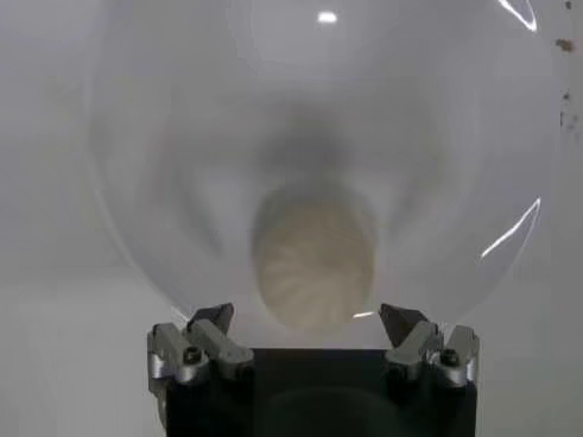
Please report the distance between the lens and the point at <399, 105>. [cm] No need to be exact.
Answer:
29 cm.
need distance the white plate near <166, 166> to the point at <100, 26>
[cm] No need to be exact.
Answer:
10 cm.
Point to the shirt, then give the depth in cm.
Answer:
I don't see any shirt in this image.
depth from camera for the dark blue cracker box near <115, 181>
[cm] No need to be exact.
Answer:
I can't find the dark blue cracker box in this picture.
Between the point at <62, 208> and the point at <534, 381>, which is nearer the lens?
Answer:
The point at <62, 208>.
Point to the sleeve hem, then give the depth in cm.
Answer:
I can't find the sleeve hem in this picture.
